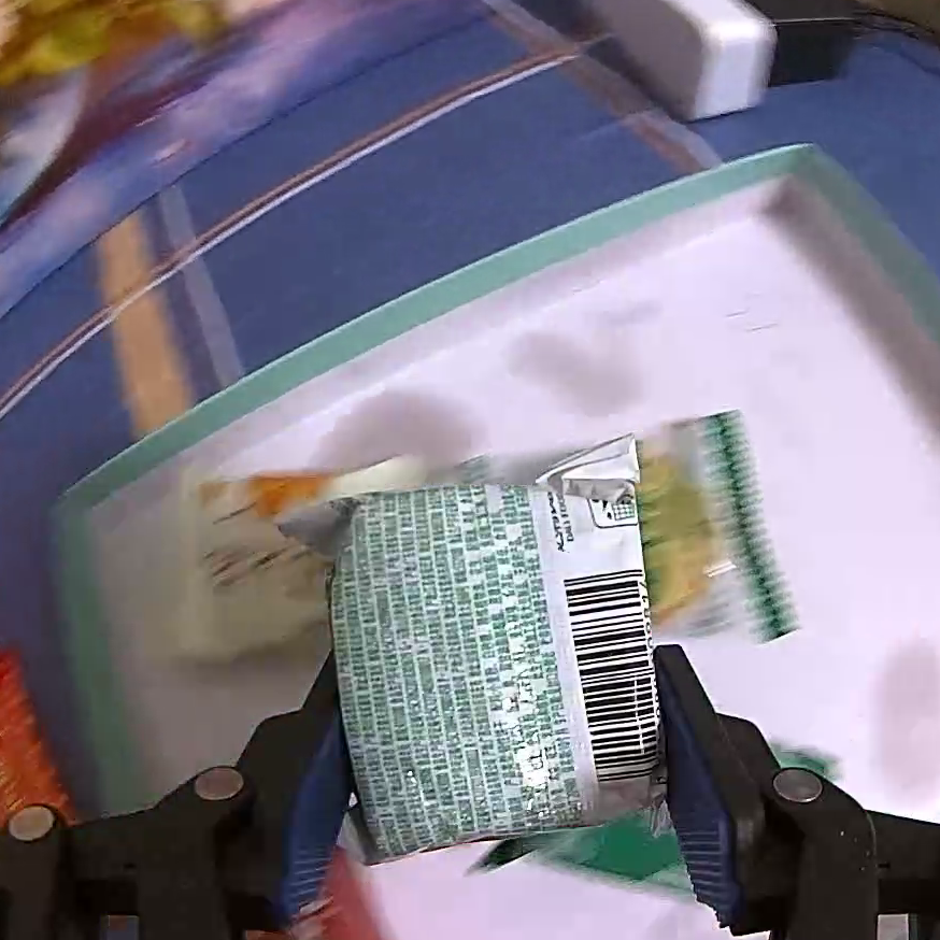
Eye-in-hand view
The distance from the camera to the green-and-white packet near (490, 616) is 3.9 in.
In reality, the green-and-white packet near (490, 616) is 1.9 in wide.
